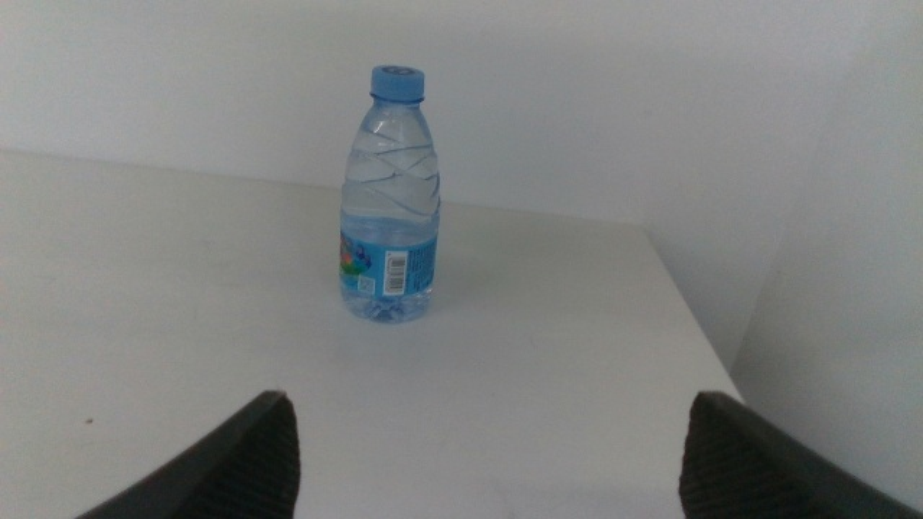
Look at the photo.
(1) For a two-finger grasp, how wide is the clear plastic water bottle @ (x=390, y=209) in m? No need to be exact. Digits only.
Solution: 0.06
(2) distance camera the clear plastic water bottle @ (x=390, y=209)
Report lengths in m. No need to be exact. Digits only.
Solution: 0.42
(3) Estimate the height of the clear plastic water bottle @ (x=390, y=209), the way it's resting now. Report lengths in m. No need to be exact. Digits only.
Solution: 0.16
